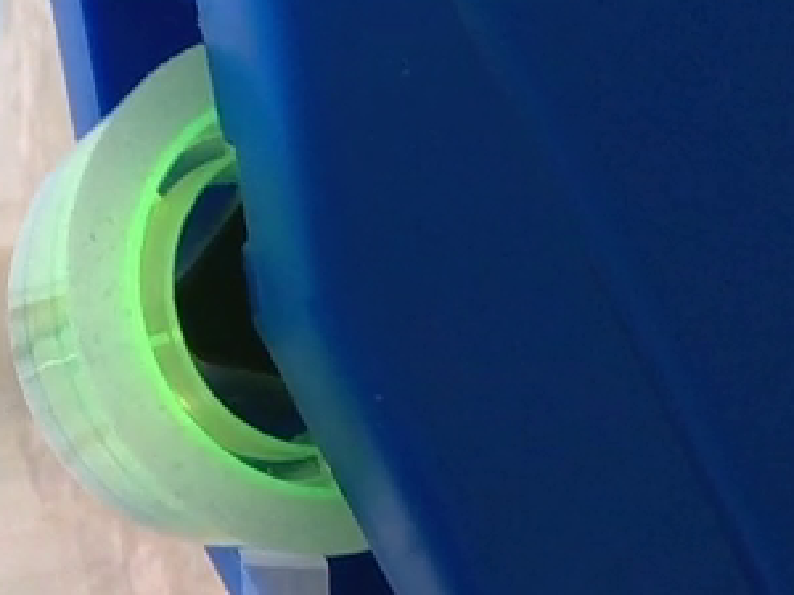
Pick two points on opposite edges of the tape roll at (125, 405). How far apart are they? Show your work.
Real size ≈ 3.5 cm
Edge pixels: (86, 135), (218, 543)
Size in the image = √((218 - 86)² + (543 - 135)²) = 429 px
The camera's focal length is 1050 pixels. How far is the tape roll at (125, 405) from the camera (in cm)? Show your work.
Depth = focal length · real size / size in the image = 1050 · 3.5 / 429 = 8.6 cm
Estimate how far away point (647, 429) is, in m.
0.082
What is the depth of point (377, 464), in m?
0.078
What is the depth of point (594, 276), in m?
0.081
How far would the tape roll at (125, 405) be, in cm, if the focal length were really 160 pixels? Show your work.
Depth = focal length · real size / size in the image = 160 · 3.5 / 429 = 1.3 cm
